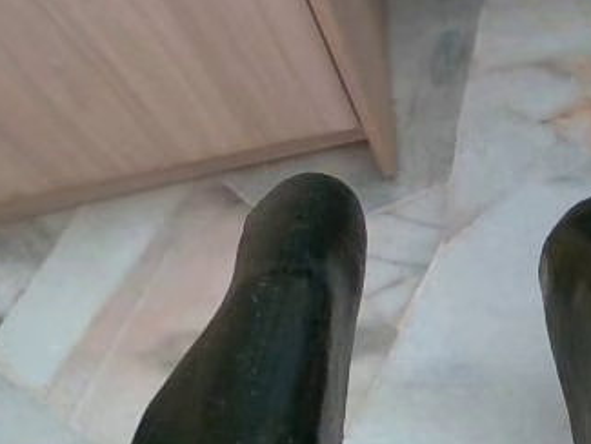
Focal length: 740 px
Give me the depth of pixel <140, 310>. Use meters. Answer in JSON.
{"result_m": 0.802}

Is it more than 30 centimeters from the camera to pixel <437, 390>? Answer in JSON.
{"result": true}

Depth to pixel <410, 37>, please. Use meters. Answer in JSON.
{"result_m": 0.886}

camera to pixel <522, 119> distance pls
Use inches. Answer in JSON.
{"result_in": 30.3}

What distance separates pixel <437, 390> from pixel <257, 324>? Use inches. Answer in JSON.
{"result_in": 23.9}

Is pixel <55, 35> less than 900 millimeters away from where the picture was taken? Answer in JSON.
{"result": true}

